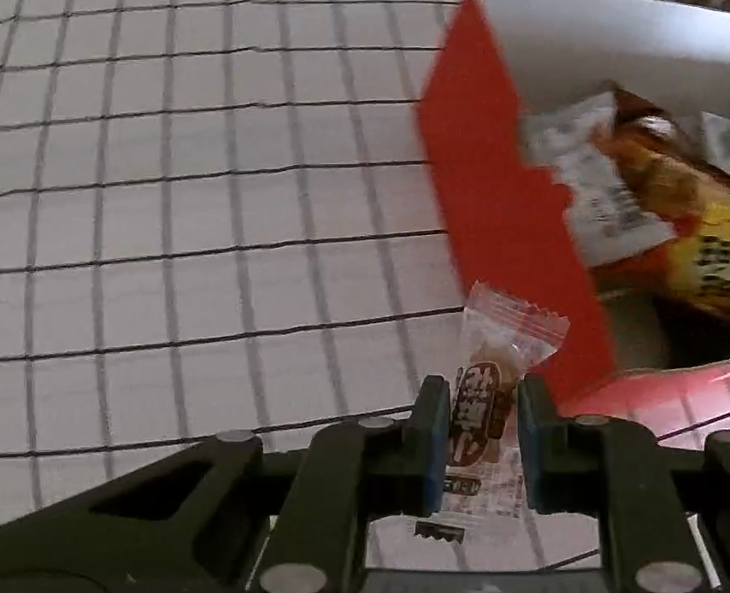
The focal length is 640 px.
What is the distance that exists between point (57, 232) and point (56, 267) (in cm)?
2.0

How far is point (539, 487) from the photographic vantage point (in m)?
0.096

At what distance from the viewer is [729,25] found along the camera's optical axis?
339 mm

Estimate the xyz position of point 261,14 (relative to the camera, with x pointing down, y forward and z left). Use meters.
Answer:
(-0.186, 0.398, 0.075)

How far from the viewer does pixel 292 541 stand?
0.071 meters

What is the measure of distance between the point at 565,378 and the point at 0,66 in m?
0.377

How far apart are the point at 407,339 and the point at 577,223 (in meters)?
0.103

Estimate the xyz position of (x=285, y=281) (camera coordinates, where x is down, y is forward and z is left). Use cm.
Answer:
(-0.7, 32.4, 4.1)

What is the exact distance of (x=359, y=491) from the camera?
0.277 ft

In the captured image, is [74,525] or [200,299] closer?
[74,525]

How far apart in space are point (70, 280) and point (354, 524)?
0.901 ft

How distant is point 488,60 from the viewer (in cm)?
27.8

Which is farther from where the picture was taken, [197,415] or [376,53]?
[376,53]

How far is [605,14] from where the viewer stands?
32.0cm

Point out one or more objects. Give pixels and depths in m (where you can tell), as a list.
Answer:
- small clear-wrapped brown snack (490,396)
- white checked cloth (105,140): 0.338 m
- red box (490,149): 0.288 m

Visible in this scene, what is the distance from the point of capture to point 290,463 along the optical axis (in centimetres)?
9.7

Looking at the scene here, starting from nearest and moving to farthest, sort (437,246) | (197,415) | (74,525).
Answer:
1. (74,525)
2. (197,415)
3. (437,246)

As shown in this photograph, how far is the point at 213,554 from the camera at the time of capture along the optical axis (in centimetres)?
7.4
